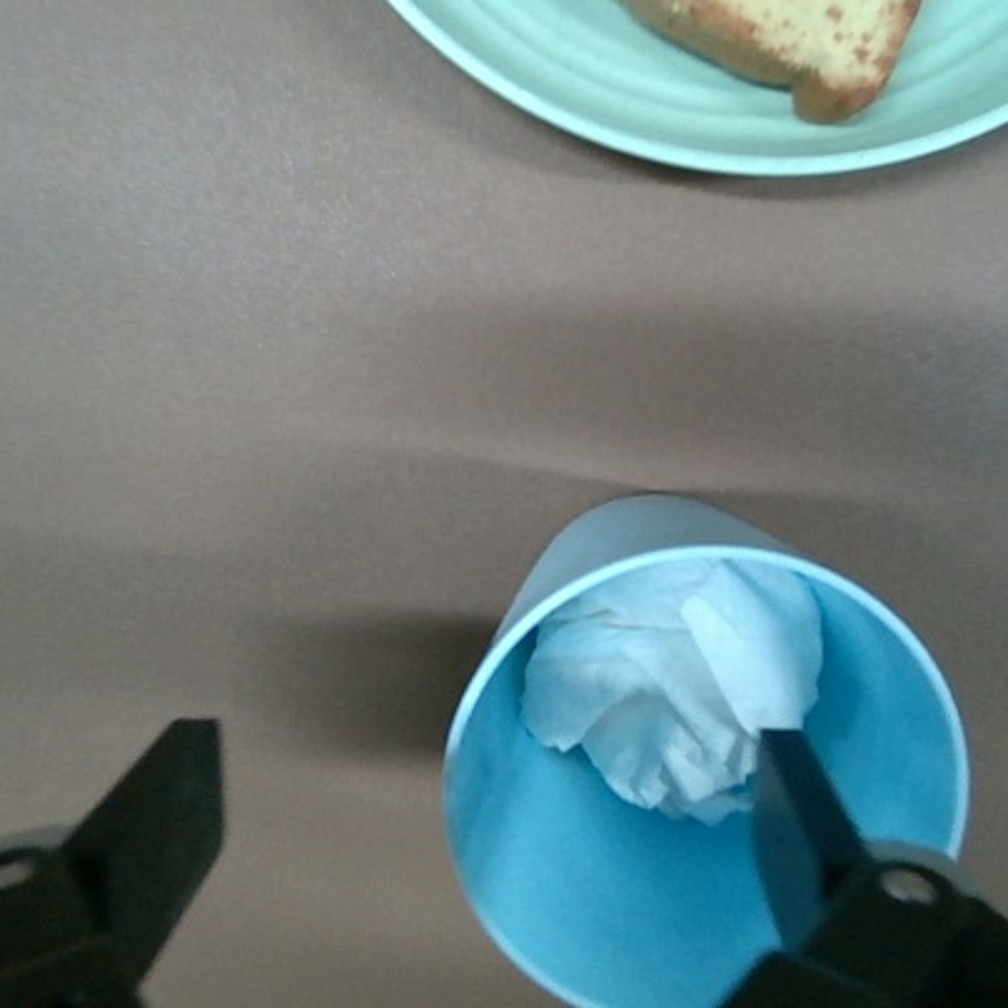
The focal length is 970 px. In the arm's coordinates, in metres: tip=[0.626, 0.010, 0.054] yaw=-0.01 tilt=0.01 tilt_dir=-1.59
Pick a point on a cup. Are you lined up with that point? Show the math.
Cup: at (627, 906)
Where the gripper would land: (488, 785)
Error right in the image ≈ 0.023 m
Error up in the image ≈ -0.023 m
Image right, in the arm's axes = (cos(yaw), sin(yaw)) = (cos(-0.01), sin(-0.01)) = (1.000, -0.010)
Image up, in the arm's axes = (-sin(yaw), cos(yaw)) = (0.010, 1.000)
Move = error right · image right + error up · image up = 0.023 · (1.000, -0.010) + (-0.023) · (0.010, 1.000) = (0.023, -0.023) m
Goal = tip + move = (0.626, 0.010) + (0.023, -0.023) = (0.649, -0.013) m
Length of the move = √(0.023² + (-0.023)²) = 0.033 m
Lined up (within 0.02 m)? 0.033 ≥ 0.02, so no
